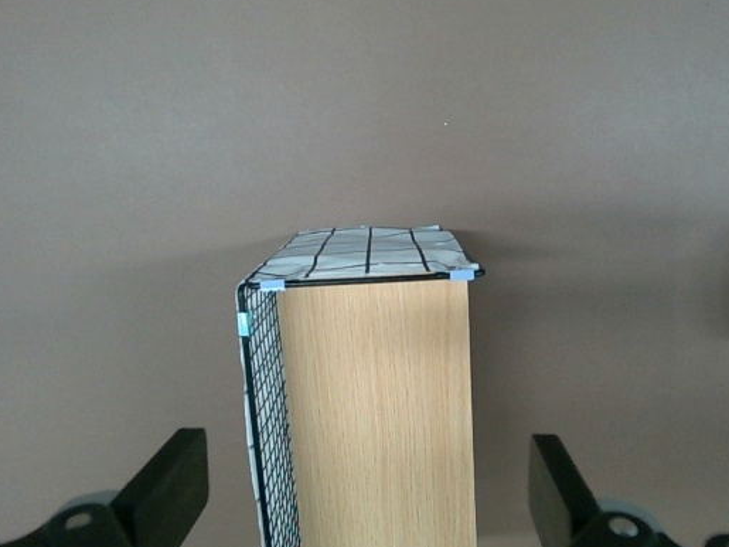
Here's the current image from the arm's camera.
Input: Depth to the surface at (565, 315), please. [centimeters]
Output: 58.7
Input: What's the range from the camera to the surface at (698, 339), in centimeters?
Output: 58.4
Input: In this picture, how far from the camera is the surface at (21, 84), in centimeters?
Output: 57.0
Input: In this picture, how far from the camera is the surface at (392, 347), in centimeters?
Output: 40.9
Input: What depth would a depth sensor at the camera report for the surface at (647, 20), in centimeters?
Output: 53.1
Input: If I'm looking through this camera, how far away is the surface at (691, 278), in centimeters?
Output: 57.3
Input: Please tell me the depth of the surface at (162, 354) as seen from the camera. [centimeters]
Output: 60.9
